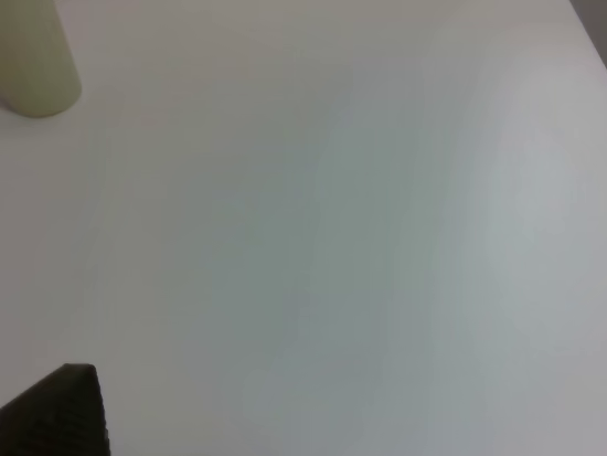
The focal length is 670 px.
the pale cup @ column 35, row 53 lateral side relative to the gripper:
Left.
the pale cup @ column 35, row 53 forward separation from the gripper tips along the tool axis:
15.4 in.
